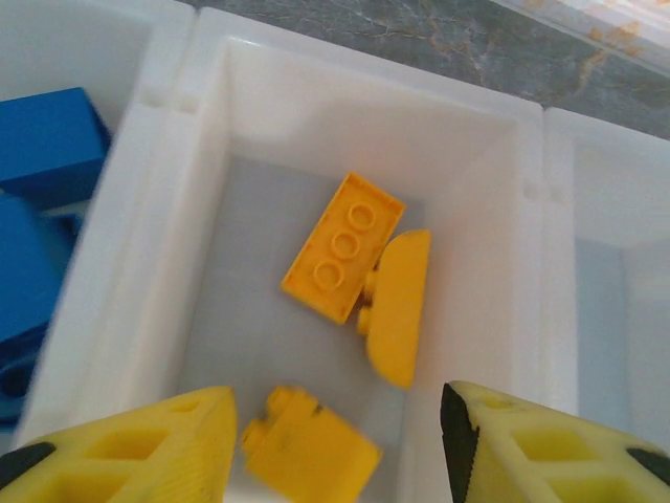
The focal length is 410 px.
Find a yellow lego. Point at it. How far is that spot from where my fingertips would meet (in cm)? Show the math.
Where the fingertips would meet: at (335, 405), depth ≈ 9.4 cm
Yellow lego: at (348, 240), depth ≈ 18.5 cm
Forward = object depth − fingertip depth = 18.5 − 9.4 = 9.1 cm
Right of the fingertips ≈ 0.7 cm
Down from the fingertips ≈ -4.0 cm
Total distance = √(forward² + right² + down²) = √(9.1² + 0.7² + (-4.0)²) = 10.0 cm
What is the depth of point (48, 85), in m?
0.159
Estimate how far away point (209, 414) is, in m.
0.080
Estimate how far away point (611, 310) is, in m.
0.220
